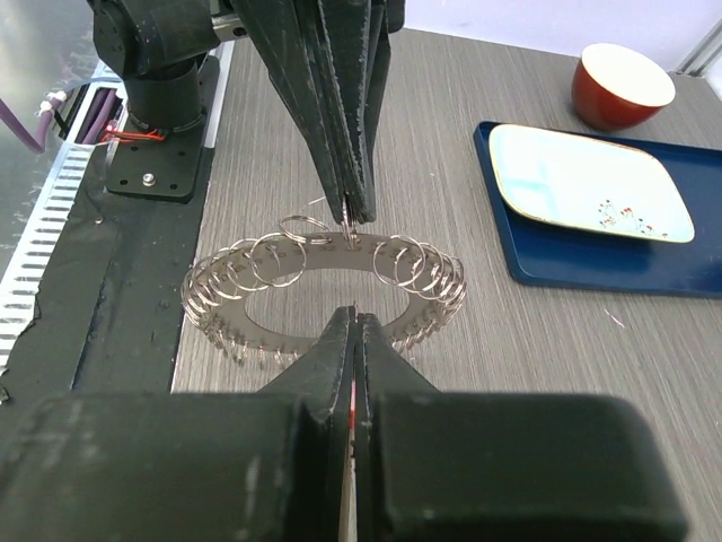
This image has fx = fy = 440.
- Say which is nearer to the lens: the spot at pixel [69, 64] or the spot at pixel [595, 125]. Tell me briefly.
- The spot at pixel [69, 64] is closer to the camera.
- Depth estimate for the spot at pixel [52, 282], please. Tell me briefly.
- Estimated at 12.5 inches.
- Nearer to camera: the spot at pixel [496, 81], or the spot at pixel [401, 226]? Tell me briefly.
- The spot at pixel [401, 226] is nearer the lens.
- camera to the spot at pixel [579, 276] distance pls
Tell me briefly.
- 16.3 inches.
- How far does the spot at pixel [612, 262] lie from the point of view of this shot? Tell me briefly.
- I'd estimate 17.0 inches.
